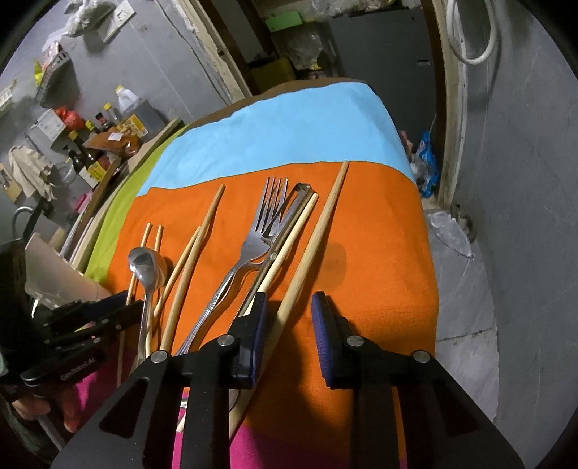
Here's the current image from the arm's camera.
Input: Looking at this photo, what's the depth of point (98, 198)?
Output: 41.2 centimetres
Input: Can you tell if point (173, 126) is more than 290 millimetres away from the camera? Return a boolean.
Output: true
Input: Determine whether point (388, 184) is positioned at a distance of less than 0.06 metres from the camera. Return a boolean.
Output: false
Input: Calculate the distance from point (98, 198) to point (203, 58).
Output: 50.4 centimetres
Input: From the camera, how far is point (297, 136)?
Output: 20.6 centimetres
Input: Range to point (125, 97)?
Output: 47.6 centimetres
